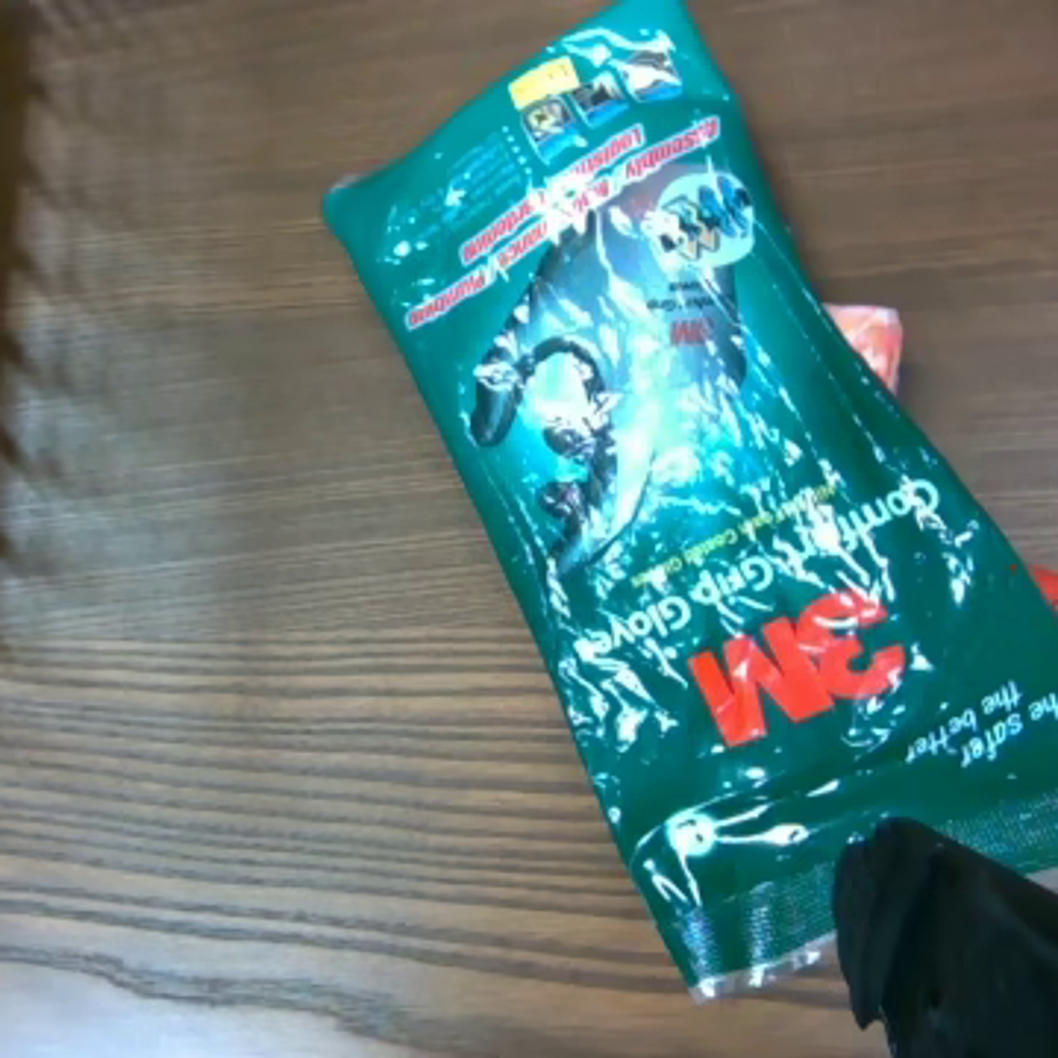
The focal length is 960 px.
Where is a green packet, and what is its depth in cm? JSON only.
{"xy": [821, 674], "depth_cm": 27.2}
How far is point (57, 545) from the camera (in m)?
0.356
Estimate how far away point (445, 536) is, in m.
0.336
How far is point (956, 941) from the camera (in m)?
0.081
